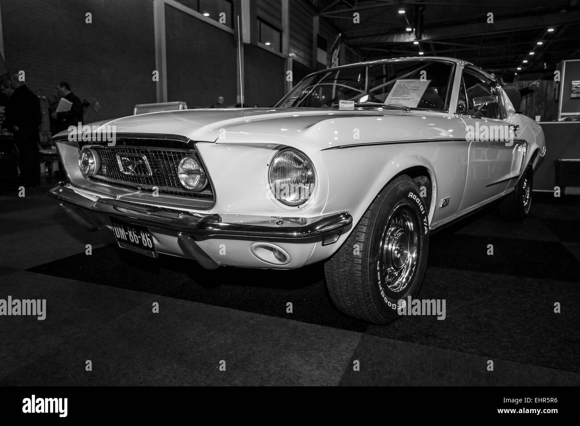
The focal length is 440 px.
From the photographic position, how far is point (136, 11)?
10.5 meters

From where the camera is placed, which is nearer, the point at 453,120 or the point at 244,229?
the point at 244,229

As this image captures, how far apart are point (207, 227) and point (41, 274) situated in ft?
5.98

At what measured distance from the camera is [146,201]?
197 centimetres

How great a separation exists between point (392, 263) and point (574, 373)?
2.77 ft

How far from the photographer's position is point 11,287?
2637 millimetres

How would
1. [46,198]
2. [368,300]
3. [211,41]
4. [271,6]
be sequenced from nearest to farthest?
[368,300]
[46,198]
[211,41]
[271,6]

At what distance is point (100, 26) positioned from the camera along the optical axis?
955cm

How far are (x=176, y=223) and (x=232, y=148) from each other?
371mm

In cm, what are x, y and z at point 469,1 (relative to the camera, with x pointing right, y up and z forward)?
(622, 736, 1528)

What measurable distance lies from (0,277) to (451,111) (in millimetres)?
3046

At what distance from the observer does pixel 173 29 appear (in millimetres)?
11617

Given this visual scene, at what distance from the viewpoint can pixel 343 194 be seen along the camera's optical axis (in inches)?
66.7

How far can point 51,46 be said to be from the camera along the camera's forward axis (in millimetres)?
8531

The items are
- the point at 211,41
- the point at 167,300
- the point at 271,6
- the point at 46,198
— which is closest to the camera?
the point at 167,300

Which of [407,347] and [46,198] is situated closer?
[407,347]

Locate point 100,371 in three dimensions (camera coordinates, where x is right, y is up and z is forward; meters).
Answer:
(-0.74, -0.62, 1.71)

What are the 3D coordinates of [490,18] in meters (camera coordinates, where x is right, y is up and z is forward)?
(6.74, 6.54, 14.75)

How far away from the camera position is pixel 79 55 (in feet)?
29.9

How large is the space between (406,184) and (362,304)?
23.4 inches

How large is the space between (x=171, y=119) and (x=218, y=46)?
12.5m

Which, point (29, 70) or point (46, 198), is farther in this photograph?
point (29, 70)

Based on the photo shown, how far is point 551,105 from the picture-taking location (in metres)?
12.1
